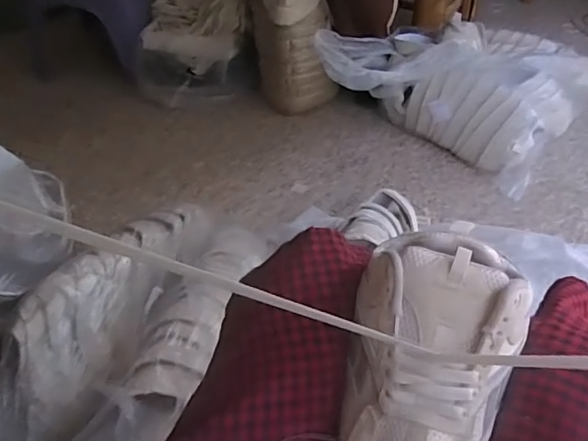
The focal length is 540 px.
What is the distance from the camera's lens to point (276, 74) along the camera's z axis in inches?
50.58

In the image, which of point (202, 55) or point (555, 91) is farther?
point (202, 55)

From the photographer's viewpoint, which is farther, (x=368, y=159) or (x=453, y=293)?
(x=368, y=159)

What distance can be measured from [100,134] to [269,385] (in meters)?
1.068

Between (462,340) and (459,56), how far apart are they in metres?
0.943

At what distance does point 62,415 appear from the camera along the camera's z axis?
2.389ft

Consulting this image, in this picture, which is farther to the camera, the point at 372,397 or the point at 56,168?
the point at 56,168

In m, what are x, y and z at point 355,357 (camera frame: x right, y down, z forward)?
(0.046, 0.100, 0.403)

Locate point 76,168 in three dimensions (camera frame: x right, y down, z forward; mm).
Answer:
(-496, -123, 1250)

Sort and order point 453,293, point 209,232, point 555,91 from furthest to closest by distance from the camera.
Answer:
point 555,91 → point 209,232 → point 453,293

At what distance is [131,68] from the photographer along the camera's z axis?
140.9 centimetres

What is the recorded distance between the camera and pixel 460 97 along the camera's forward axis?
1164 mm

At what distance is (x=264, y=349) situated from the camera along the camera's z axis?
400 mm

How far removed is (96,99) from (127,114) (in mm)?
106

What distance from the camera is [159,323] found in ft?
2.513

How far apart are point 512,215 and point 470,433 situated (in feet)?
2.708

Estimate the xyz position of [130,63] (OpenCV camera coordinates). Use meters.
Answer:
(-0.430, -0.417, 1.407)

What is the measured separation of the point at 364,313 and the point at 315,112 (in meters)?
1.034

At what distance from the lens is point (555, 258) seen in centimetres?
96.6

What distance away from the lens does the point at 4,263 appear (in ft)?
2.662

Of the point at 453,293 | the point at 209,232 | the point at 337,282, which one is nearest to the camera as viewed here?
the point at 453,293

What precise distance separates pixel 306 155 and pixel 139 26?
1.892 ft

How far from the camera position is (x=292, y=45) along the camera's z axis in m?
1.218
